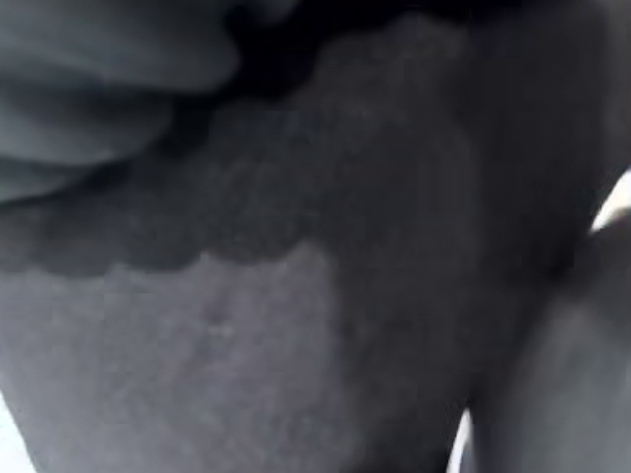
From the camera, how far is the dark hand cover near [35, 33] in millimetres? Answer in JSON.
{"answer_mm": 53}
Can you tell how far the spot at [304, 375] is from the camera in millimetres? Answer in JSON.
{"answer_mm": 65}
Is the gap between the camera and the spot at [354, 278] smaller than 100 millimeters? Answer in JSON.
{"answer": true}
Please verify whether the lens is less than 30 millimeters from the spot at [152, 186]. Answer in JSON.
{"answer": false}
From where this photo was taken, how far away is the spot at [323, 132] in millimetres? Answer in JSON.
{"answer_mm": 64}
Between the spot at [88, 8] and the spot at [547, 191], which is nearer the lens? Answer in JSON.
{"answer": "spot at [88, 8]"}
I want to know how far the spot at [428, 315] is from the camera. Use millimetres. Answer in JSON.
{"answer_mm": 71}
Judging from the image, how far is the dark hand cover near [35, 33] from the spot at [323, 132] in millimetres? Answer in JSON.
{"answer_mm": 33}
